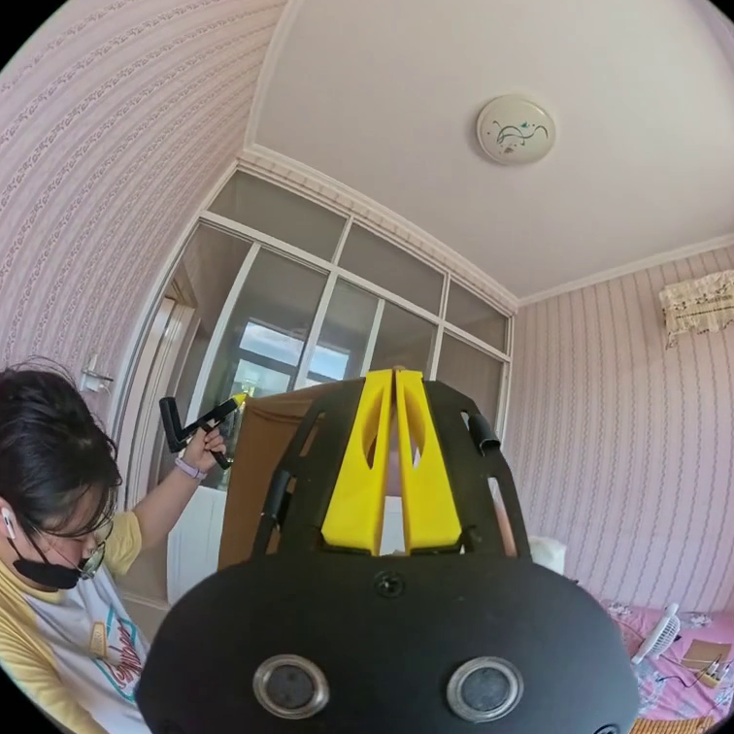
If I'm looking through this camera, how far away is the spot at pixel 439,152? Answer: From the lens, the spot at pixel 439,152 is about 136.5 cm away.
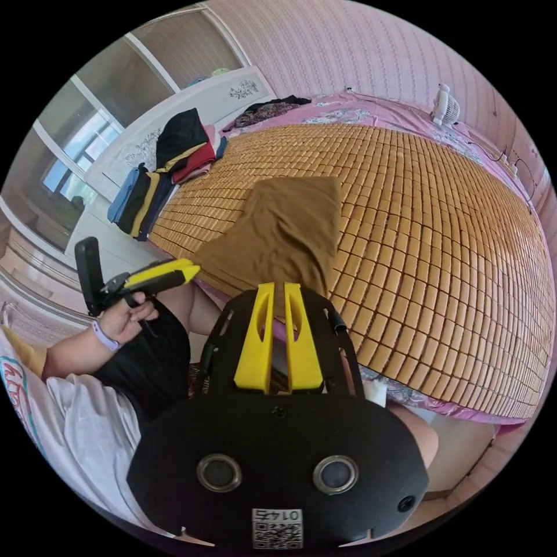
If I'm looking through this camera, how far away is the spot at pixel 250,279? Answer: From the lens, the spot at pixel 250,279 is about 30.6 cm away.
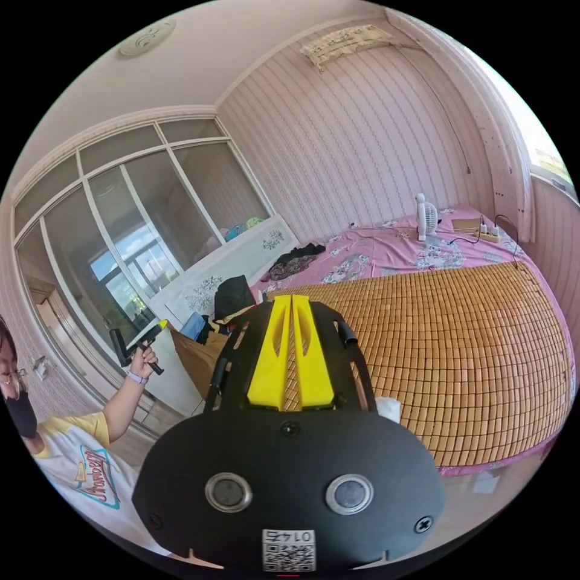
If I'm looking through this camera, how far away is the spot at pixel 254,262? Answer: From the lens, the spot at pixel 254,262 is about 176.9 cm away.
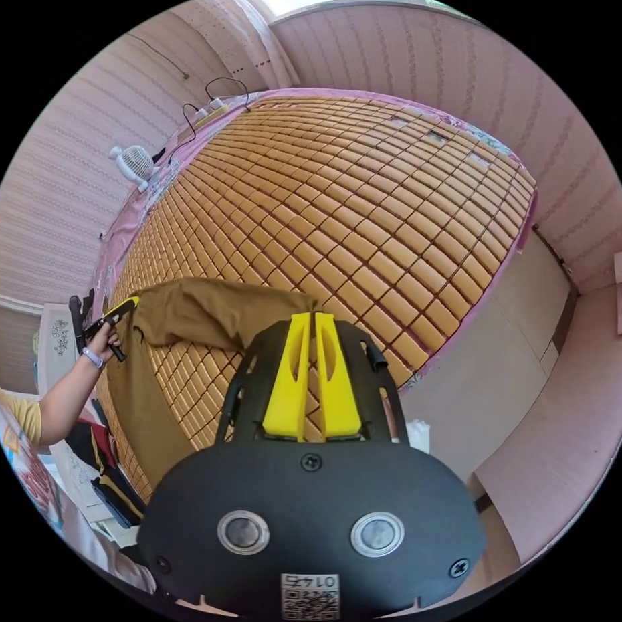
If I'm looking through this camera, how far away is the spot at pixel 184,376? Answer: From the lens, the spot at pixel 184,376 is about 30.5 cm away.
